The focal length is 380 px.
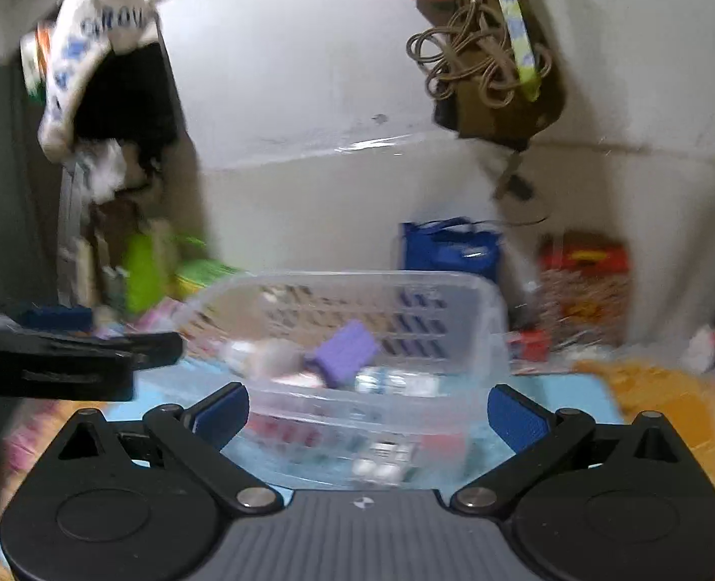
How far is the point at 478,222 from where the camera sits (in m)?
0.95

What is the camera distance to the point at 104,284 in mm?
1356

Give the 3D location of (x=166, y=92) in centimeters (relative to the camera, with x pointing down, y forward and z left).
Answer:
(-65.5, 100.0, 63.4)

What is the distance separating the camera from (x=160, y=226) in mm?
1115

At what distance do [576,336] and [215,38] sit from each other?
4.662ft

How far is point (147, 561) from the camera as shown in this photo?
35 millimetres

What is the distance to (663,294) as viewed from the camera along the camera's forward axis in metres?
0.84

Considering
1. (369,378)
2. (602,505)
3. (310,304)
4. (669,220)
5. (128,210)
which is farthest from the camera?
(128,210)

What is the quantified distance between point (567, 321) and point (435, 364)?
748mm

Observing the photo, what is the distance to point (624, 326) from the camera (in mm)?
918

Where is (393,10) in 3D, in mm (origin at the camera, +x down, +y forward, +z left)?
(-738, 786, -86)

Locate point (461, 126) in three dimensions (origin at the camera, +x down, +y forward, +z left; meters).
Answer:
(-0.333, 0.689, -0.207)

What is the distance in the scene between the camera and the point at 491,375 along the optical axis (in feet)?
0.65

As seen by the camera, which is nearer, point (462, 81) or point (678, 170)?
point (462, 81)

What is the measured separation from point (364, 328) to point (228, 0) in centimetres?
116.5

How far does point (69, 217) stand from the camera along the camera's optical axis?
51.39 inches

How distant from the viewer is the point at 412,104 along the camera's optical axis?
885 mm

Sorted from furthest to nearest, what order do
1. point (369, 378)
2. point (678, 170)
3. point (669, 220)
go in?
1. point (669, 220)
2. point (678, 170)
3. point (369, 378)

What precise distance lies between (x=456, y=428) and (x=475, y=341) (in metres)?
0.16

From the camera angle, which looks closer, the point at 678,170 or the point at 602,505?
the point at 602,505

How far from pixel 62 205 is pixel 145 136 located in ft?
2.65

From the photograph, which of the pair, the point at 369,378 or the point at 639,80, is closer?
the point at 369,378

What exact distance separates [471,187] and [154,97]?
1.01 meters
